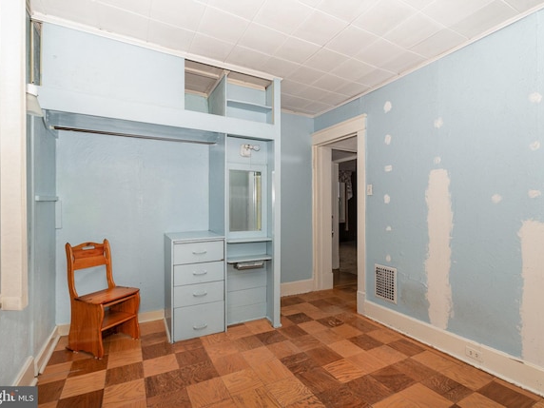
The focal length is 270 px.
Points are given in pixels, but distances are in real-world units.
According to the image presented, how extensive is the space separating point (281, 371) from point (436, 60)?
300 cm

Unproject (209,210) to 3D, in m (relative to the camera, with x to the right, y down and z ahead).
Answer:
(-0.74, 0.08, 3.21)

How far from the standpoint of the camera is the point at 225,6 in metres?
1.88

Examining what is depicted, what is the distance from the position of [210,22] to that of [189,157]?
1463mm

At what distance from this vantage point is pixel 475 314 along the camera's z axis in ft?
7.04

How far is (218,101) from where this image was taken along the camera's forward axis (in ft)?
9.42

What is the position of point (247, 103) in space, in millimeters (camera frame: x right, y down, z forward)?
(-253, -1065, 2835)

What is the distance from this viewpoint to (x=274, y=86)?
2.91 metres

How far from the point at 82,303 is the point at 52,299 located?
0.46 meters

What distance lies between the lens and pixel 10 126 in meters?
1.28

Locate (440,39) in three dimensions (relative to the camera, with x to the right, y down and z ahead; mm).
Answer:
(1395, -1357, 2188)

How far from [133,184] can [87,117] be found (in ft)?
2.67

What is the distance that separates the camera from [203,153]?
321cm

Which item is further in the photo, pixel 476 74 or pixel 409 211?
pixel 409 211

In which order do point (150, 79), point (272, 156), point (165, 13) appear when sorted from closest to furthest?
point (165, 13) → point (150, 79) → point (272, 156)

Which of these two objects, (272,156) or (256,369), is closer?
(256,369)

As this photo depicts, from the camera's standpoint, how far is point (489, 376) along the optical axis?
198 centimetres

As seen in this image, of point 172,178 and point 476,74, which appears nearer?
point 476,74

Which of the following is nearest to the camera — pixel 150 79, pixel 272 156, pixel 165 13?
pixel 165 13

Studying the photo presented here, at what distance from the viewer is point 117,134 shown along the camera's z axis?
2.70 m

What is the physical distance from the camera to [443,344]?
2.34 metres

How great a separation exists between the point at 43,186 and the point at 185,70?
1.64m

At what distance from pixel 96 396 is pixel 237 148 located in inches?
93.0
